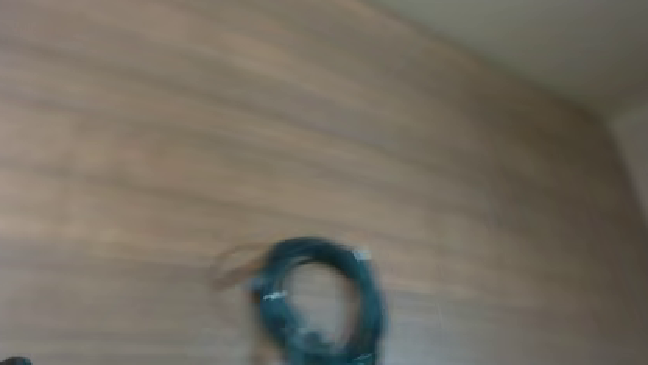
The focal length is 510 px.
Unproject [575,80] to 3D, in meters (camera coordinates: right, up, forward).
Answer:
(0.428, 0.173, 0.904)

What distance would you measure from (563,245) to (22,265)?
2.160ft

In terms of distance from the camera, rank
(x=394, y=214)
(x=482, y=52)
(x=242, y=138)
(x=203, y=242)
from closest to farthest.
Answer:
(x=203, y=242) → (x=242, y=138) → (x=394, y=214) → (x=482, y=52)

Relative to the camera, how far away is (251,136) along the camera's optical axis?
1.493 ft

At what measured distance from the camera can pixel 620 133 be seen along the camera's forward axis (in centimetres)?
101.3

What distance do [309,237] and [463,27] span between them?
0.474 m

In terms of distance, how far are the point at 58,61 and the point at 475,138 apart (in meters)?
0.516

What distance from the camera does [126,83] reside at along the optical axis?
40.1 cm

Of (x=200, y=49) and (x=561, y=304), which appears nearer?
(x=200, y=49)

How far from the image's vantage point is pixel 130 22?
429 mm

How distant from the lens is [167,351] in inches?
12.81

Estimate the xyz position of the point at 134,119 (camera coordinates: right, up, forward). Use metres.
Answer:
(-0.149, 0.049, 0.390)

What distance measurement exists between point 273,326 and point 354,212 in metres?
0.153

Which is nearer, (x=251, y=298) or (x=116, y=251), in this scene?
(x=116, y=251)

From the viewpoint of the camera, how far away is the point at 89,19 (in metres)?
0.406

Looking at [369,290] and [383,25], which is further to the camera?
[383,25]

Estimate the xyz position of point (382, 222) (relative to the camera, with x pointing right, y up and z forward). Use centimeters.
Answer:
(5.8, -4.0, 51.1)

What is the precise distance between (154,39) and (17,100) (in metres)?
0.135

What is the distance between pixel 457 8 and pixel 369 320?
18.97 inches

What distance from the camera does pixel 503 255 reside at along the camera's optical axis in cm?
61.4

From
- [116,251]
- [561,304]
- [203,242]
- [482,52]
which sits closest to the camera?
[116,251]

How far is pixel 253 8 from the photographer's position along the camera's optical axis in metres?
0.536

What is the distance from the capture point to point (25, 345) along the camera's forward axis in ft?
0.910
